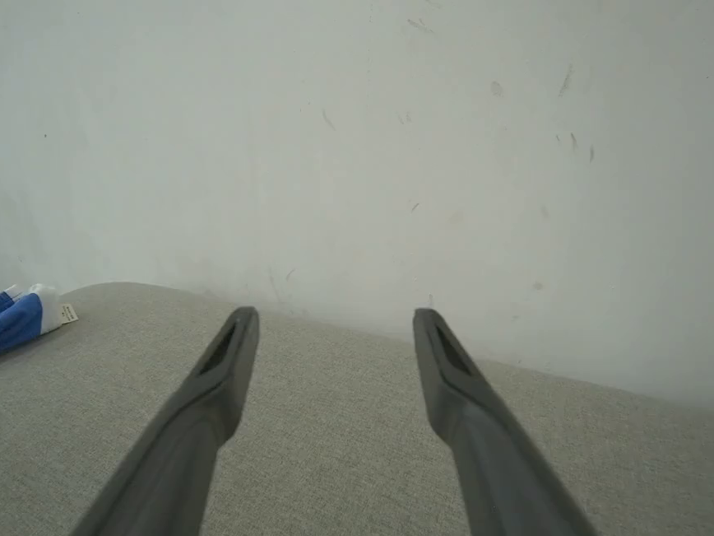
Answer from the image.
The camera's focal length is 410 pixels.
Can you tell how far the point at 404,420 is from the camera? 336 millimetres
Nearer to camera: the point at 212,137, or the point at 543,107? The point at 543,107
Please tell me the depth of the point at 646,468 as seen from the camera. 296 millimetres
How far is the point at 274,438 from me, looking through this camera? 310 millimetres
